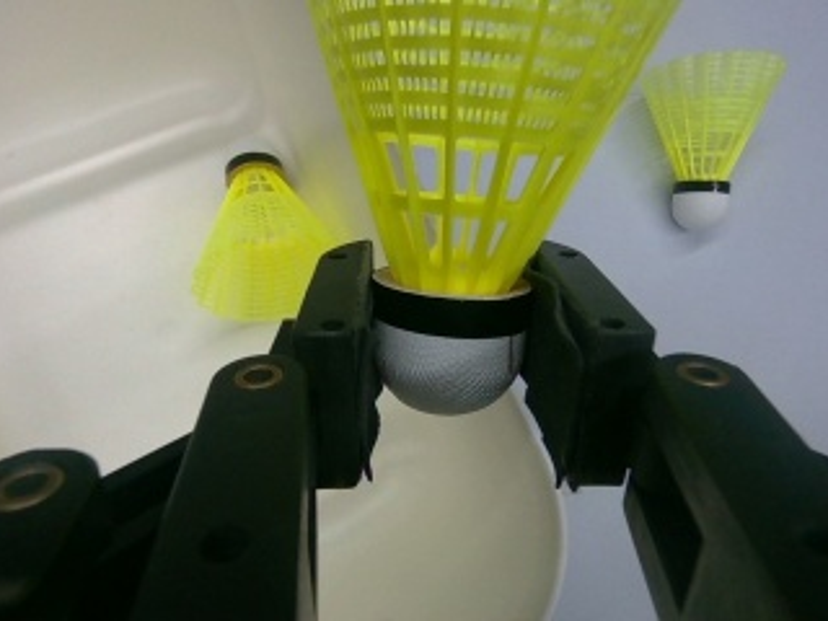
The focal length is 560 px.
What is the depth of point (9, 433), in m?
0.236
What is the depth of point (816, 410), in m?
0.283
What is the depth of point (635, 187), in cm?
29.7
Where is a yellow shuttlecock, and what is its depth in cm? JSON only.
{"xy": [270, 239], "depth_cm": 23.1}
